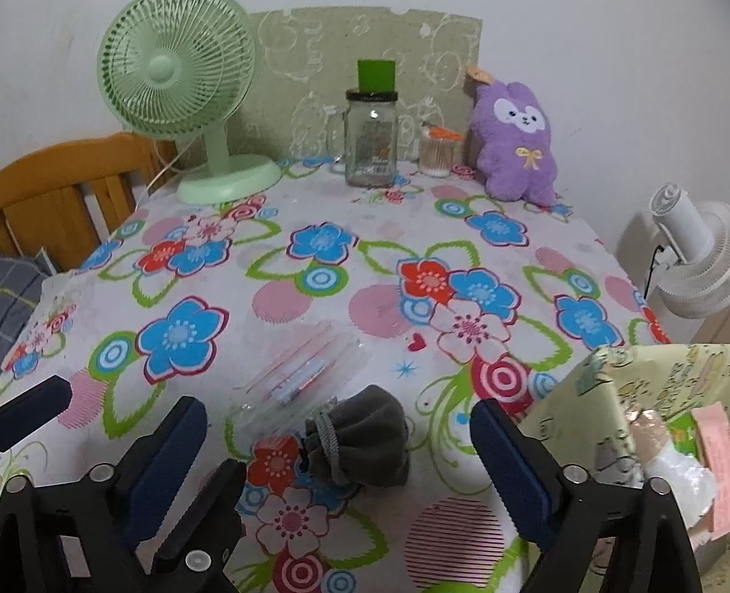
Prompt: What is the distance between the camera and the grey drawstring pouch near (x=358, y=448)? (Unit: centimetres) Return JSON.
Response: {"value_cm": 15.7}

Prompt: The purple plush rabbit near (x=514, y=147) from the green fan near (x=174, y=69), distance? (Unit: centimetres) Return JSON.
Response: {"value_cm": 45.9}

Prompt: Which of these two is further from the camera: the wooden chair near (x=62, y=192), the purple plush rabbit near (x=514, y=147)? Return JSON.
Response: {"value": "wooden chair"}

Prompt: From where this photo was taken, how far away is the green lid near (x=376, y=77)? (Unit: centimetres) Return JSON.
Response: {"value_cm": 38.3}

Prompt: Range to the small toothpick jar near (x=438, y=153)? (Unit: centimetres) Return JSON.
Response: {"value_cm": 49.7}

